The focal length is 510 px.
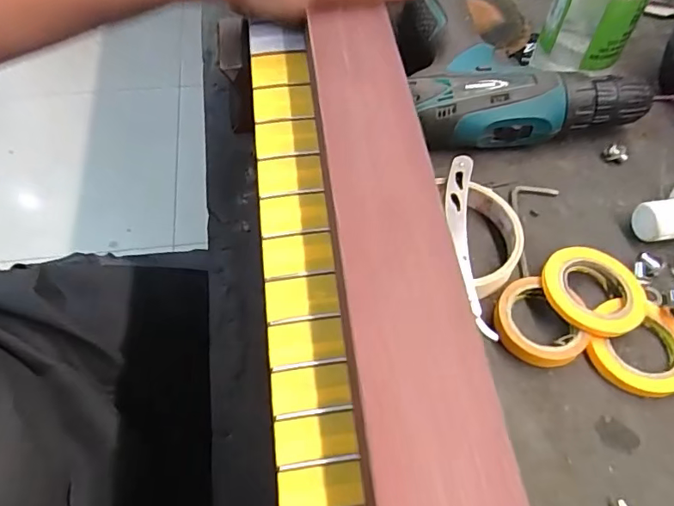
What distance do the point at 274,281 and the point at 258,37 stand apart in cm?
19.0

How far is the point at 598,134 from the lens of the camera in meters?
0.390

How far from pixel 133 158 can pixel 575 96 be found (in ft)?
4.753

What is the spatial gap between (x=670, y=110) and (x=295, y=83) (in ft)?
1.032

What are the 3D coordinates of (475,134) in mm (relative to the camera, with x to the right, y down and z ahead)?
(98, -83, 359)

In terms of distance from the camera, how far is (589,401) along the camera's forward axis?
10.85 inches

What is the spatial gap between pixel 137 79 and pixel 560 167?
1343 mm

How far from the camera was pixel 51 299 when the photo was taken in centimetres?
45.7

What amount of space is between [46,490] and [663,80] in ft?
1.827

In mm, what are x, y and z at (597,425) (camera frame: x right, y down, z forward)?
(138, 91, 269)

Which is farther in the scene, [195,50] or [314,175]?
[195,50]

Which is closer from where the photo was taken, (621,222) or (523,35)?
(621,222)

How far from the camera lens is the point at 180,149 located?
155.5 cm

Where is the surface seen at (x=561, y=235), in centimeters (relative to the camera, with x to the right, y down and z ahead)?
(15.1, -1.2, 34.2)

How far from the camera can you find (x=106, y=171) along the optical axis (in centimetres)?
155.2

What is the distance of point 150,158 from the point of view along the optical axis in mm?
1566

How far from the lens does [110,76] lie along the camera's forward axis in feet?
4.634

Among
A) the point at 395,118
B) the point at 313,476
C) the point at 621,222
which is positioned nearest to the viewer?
the point at 313,476

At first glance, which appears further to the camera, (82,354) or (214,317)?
(82,354)

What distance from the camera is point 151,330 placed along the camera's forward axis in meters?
0.489

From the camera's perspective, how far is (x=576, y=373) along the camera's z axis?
28.5 cm

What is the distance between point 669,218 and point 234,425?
0.293m

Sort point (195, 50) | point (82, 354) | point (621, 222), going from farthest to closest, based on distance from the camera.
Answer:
point (195, 50), point (82, 354), point (621, 222)
